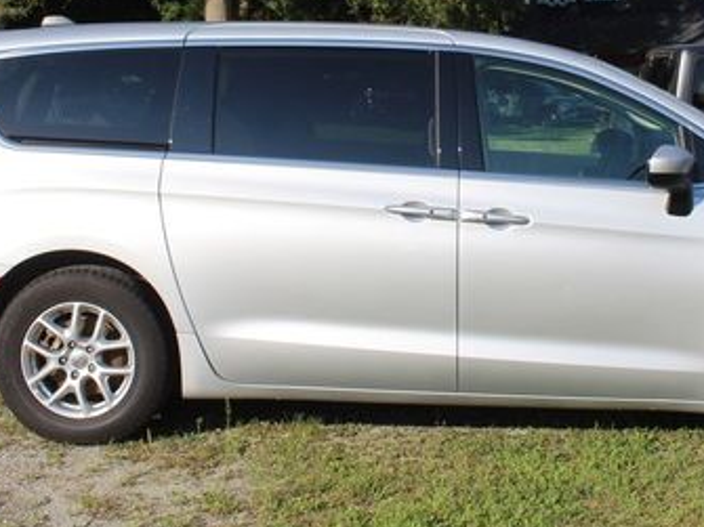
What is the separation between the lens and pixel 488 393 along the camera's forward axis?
4.68 m

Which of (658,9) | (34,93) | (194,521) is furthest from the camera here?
(658,9)

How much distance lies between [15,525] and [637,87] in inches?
119

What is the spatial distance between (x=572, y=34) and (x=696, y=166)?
2667cm

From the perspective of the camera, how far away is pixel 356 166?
466cm

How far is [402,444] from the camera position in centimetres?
485

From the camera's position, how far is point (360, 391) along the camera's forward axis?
476cm

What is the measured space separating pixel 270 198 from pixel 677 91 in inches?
199

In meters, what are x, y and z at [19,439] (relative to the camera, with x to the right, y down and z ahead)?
(-1.41, 0.75, 5.01)

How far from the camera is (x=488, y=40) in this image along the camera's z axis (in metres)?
4.88

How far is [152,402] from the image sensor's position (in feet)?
15.8

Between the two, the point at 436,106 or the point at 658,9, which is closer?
the point at 436,106

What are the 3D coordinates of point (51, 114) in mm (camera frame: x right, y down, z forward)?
(-1300, -652, 4950)

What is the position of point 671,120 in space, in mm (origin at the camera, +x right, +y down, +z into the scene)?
(1369, -610, 4692)

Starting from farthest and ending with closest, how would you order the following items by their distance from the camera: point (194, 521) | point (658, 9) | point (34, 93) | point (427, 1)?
point (658, 9) → point (427, 1) → point (34, 93) → point (194, 521)

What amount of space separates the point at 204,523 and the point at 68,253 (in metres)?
1.37

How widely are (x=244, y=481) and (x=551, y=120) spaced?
1957 mm

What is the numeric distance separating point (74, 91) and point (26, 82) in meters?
0.22

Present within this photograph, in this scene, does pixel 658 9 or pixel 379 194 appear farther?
pixel 658 9

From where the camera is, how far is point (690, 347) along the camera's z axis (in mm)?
4549

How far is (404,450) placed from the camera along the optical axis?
4.78 meters

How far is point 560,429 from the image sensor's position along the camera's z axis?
4976 mm

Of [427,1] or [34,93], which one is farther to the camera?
[427,1]
